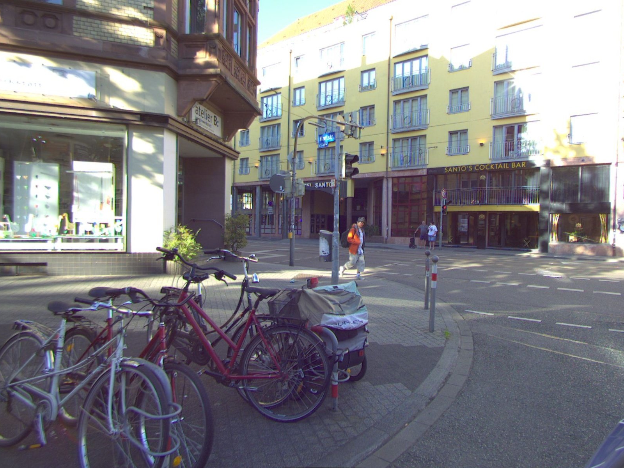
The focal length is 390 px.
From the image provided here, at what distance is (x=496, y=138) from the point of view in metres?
24.0

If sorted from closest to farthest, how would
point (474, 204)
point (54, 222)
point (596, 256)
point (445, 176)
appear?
1. point (54, 222)
2. point (596, 256)
3. point (474, 204)
4. point (445, 176)

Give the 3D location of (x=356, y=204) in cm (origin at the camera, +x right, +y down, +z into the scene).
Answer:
(449, -278, 3848)

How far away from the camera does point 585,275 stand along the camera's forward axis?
36.2 feet

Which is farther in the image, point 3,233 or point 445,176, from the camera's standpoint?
point 445,176

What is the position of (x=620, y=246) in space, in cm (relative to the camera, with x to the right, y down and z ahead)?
(1650, 63, 2034)

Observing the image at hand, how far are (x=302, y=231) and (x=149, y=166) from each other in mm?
29083

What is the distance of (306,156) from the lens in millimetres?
33487

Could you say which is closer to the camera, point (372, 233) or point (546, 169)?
point (546, 169)

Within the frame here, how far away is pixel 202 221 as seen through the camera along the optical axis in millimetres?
12345

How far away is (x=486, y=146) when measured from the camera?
2437 centimetres

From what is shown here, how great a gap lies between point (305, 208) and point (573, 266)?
25.9 meters

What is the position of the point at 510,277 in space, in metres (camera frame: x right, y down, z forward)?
(5.51, 1.15, 10.64)

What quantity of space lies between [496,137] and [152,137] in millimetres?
21979

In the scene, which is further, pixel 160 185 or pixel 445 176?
pixel 445 176

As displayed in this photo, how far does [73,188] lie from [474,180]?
75.9 ft

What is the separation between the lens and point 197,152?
11.6m

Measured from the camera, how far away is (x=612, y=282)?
961cm

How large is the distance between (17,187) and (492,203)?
23.2 meters

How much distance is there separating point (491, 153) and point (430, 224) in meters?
5.70

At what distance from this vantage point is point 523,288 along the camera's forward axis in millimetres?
8892

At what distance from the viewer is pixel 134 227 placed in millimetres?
8628

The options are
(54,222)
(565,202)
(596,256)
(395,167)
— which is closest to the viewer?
(54,222)
